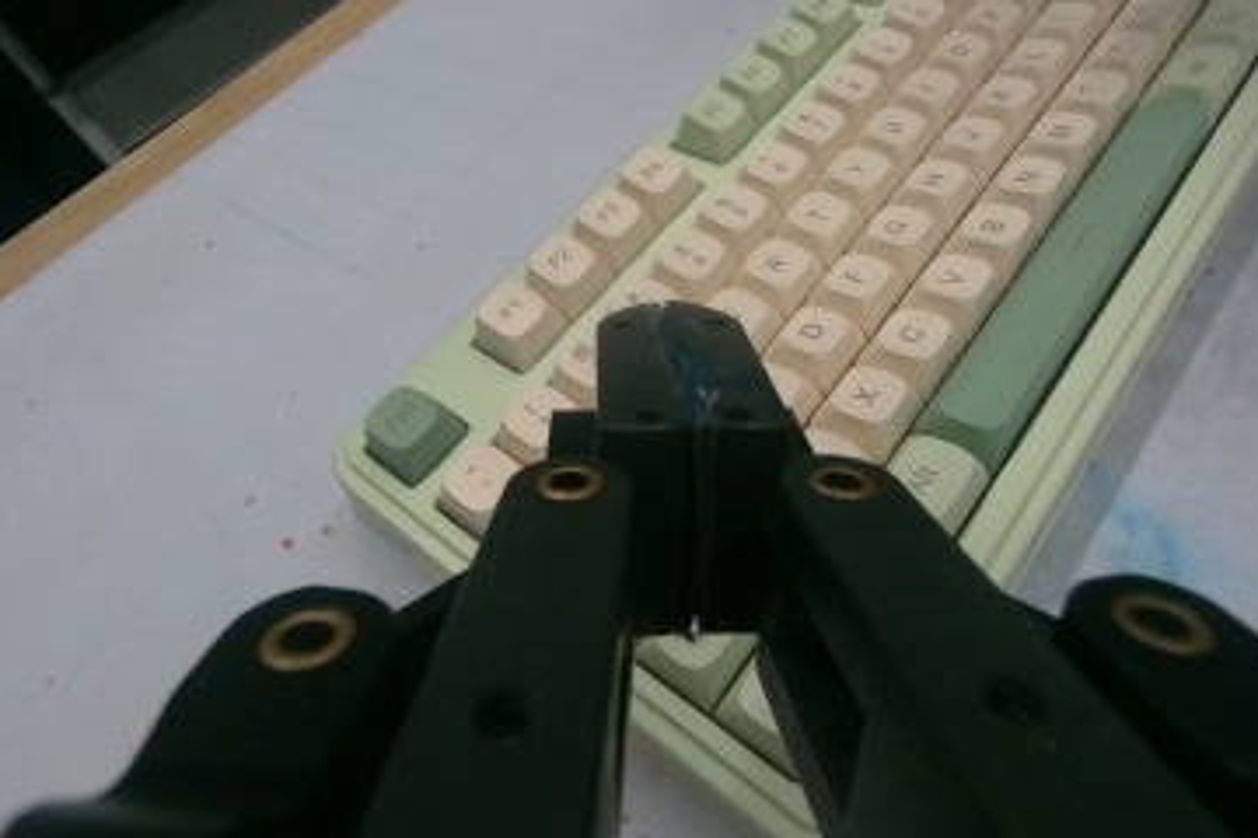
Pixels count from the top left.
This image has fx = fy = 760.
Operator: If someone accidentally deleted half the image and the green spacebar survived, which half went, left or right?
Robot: Left
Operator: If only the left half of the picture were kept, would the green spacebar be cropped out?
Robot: Yes
